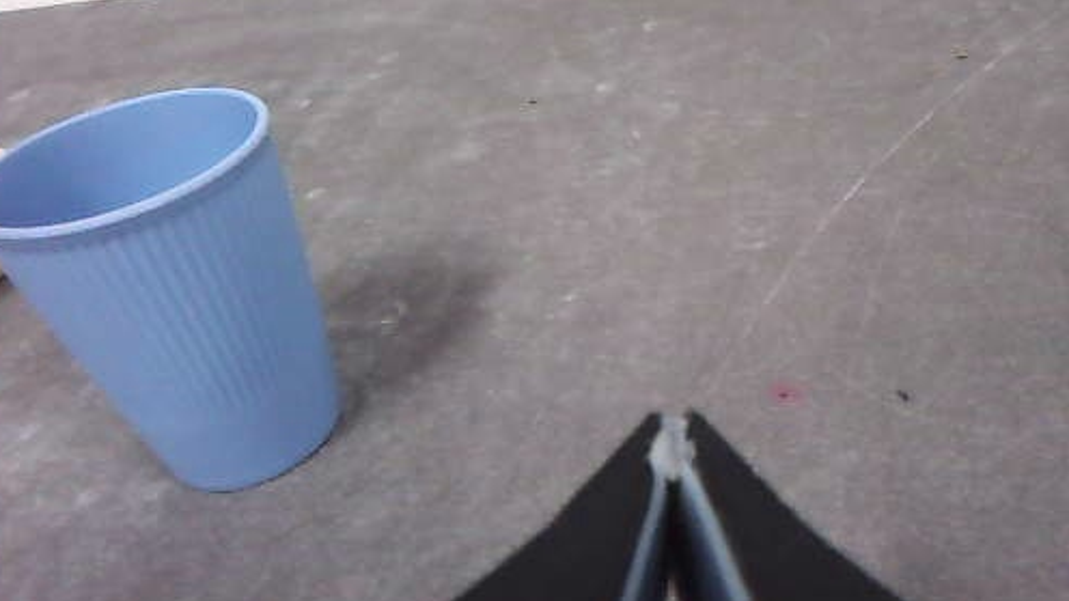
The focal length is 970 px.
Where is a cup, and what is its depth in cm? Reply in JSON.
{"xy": [143, 225], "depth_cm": 24.4}
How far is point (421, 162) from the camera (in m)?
0.473
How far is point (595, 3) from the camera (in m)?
0.619
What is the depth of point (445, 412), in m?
0.320
